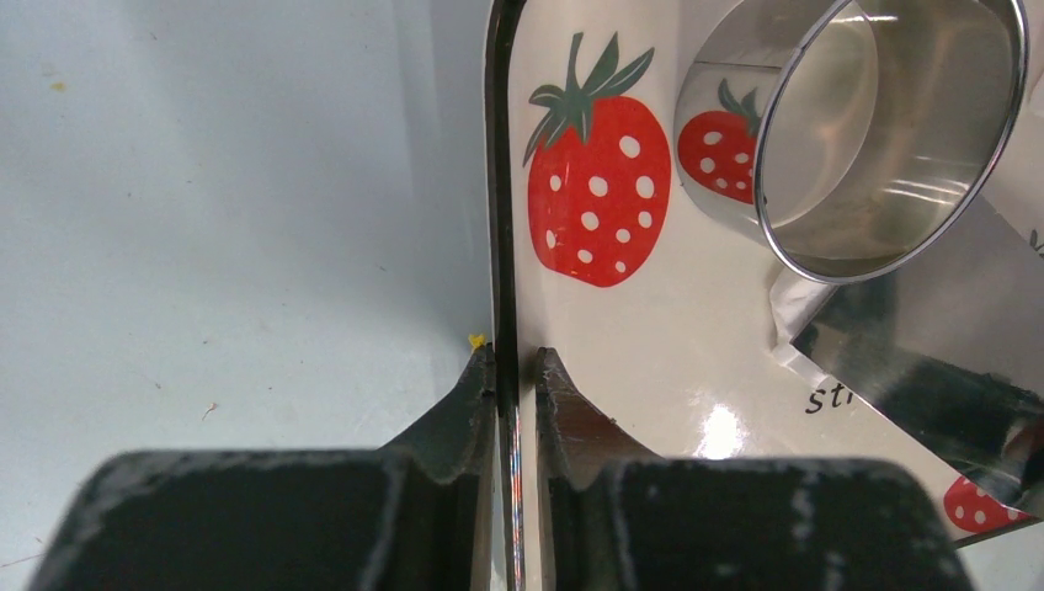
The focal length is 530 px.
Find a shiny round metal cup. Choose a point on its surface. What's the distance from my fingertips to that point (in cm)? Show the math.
Where the fingertips would meet: pixel (520, 364), depth ≈ 14.9 cm
Shiny round metal cup: pixel (850, 99), depth ≈ 13.9 cm
Forward = object depth − fingertip depth = 13.9 − 14.9 = -1.0 cm
Right of the fingertips ≈ 8.8 cm
Down from the fingertips ≈ -7.1 cm
Straight-line distance = √(forward² + right² + down²) = √((-1.0)² + 8.8² + (-7.1)²) = 11.4 cm
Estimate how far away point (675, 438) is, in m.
0.185
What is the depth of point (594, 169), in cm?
13.4
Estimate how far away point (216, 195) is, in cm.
11.6
